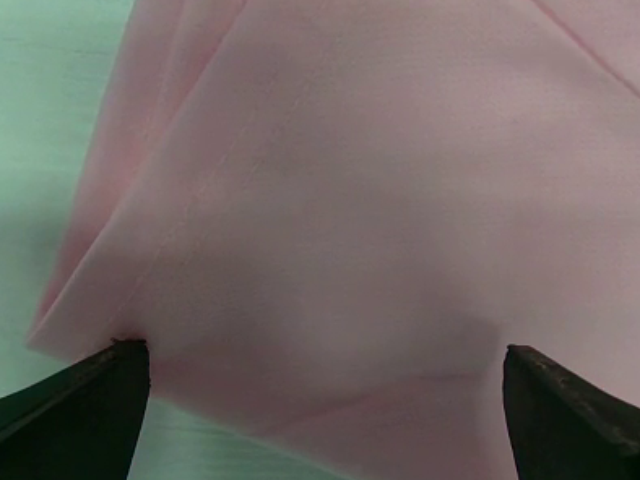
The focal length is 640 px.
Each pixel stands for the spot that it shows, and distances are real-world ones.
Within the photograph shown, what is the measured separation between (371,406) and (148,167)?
80 millimetres

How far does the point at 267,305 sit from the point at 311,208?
0.026m

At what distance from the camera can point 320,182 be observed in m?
0.144

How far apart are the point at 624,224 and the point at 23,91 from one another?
139mm

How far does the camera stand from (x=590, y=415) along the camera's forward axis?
0.095 meters

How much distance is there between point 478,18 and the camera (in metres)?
0.134

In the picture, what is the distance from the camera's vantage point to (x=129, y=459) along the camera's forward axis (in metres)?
0.138

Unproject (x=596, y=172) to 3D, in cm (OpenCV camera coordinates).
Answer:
(6.4, -1.6, 14.7)

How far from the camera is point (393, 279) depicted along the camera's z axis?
15.2cm

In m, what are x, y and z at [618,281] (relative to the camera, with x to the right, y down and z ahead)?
(0.075, 0.010, 0.157)

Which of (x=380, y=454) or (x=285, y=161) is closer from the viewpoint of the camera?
(x=285, y=161)

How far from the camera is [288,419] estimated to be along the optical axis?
164mm

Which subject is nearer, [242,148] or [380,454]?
[242,148]

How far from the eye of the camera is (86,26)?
134 mm

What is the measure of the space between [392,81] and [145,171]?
56 millimetres

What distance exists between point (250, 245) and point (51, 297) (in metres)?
0.050

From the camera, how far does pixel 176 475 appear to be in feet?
0.563

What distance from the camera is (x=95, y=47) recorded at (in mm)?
136

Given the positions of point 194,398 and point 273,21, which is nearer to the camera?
point 273,21

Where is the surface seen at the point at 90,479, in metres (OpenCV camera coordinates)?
(-0.043, 0.045, 0.117)

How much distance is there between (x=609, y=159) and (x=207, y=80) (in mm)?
92
